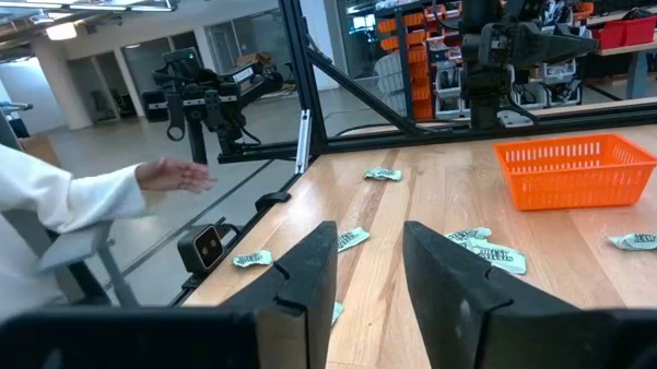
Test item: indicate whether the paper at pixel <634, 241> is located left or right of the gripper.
right
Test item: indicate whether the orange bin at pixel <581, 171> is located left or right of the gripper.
right
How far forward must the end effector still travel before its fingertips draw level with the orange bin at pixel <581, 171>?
~0.270 m
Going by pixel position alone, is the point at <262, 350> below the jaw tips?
yes
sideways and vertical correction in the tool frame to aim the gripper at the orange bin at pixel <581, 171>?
right: 0.261 m, then down: 0.078 m
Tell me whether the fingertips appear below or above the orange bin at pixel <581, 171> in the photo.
below
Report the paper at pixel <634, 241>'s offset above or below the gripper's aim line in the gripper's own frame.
down: 0.122 m
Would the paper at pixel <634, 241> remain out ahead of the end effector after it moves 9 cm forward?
yes
